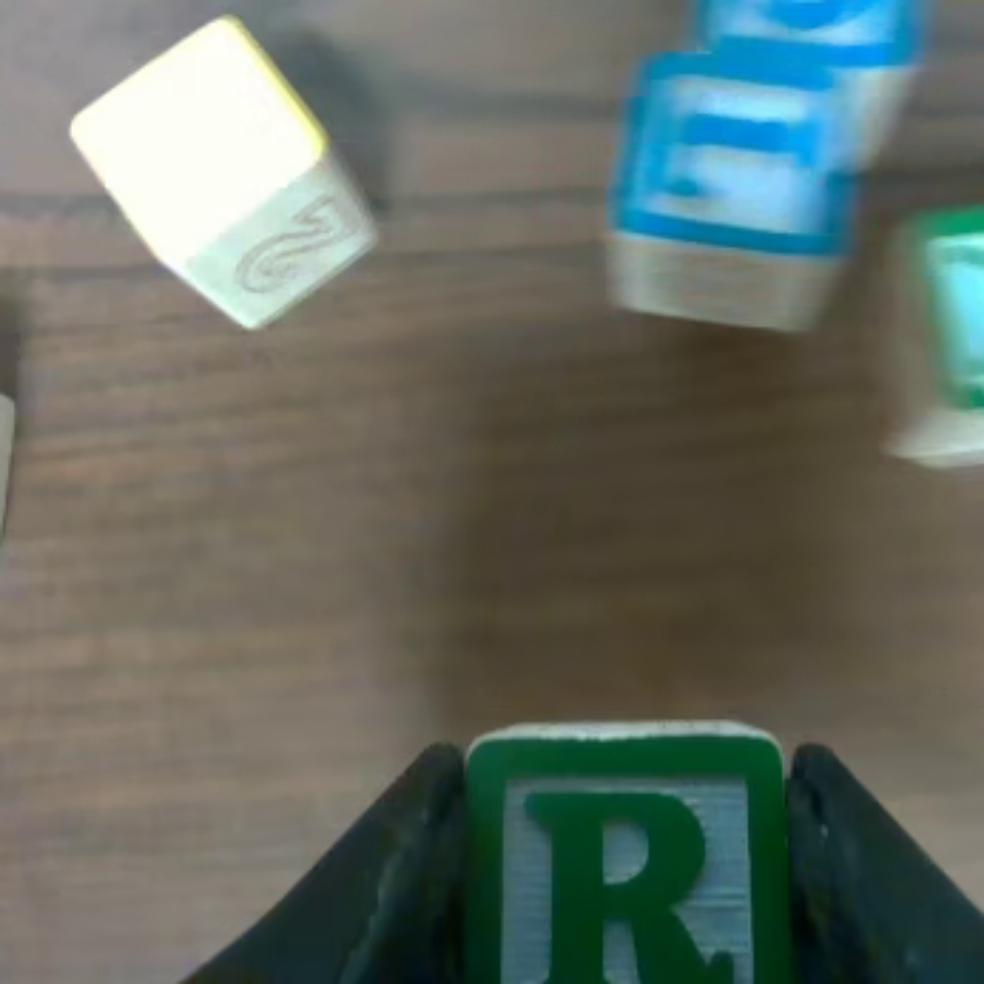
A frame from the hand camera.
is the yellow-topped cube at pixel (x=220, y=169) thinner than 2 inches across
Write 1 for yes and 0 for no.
1
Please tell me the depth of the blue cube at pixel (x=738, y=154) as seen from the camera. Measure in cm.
about 13.1 centimeters
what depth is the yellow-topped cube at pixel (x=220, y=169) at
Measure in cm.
about 13.5 centimeters
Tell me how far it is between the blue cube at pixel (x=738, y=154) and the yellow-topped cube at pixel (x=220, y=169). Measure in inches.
about 3.0 inches
